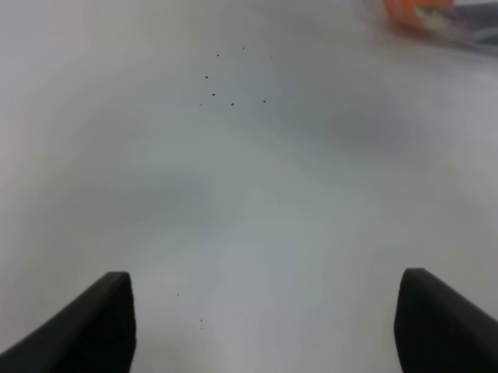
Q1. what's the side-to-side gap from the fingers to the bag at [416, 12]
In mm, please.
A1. right by 138

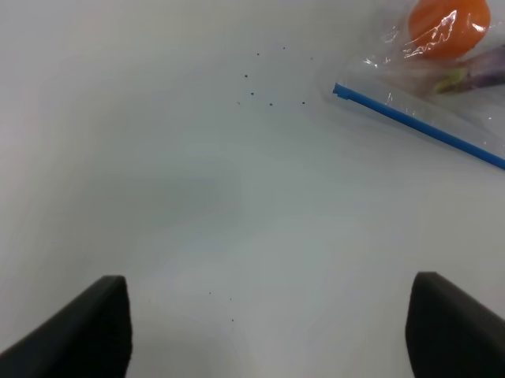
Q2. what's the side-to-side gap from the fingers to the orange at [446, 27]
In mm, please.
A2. right by 144

